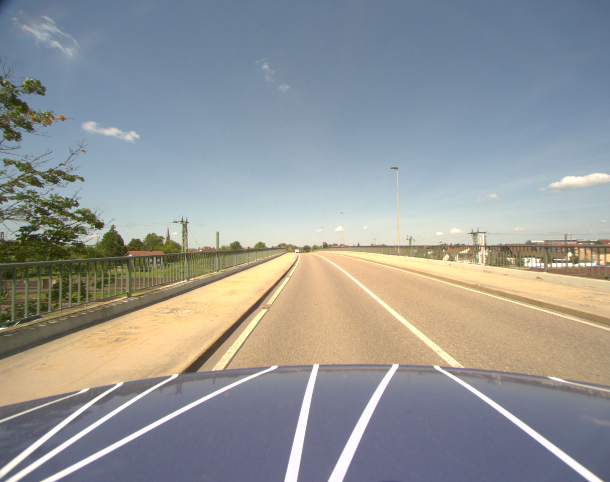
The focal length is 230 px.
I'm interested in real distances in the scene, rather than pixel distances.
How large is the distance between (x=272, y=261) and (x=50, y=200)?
54.9 ft

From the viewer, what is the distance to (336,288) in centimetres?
866

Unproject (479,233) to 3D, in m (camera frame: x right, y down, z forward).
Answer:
(26.20, -1.20, 33.90)

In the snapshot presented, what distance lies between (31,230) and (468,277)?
1442 cm

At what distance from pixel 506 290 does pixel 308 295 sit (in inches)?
239

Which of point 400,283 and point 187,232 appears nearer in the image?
point 400,283

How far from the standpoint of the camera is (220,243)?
49.2 m

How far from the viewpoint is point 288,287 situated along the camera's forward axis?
961 centimetres

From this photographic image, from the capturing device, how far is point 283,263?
2004 cm

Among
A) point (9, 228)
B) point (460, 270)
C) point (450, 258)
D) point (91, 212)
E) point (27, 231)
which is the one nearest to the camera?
point (9, 228)

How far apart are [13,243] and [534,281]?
15.5m

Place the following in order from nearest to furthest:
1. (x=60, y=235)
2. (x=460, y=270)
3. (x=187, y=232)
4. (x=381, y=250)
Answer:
(x=60, y=235) < (x=460, y=270) < (x=381, y=250) < (x=187, y=232)

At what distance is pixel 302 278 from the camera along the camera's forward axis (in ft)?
38.4

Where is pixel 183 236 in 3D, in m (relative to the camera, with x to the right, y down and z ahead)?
(-15.66, -0.62, 31.48)

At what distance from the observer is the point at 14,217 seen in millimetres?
5563

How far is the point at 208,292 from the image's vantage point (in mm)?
7976

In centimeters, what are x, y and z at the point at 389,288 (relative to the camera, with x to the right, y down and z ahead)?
(311, 173, 835)

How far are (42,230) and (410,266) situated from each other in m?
15.8

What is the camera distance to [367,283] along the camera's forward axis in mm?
9561

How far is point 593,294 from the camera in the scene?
19.0 ft

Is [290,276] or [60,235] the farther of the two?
[290,276]

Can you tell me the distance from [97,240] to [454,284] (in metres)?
12.5

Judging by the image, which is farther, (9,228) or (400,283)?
(400,283)
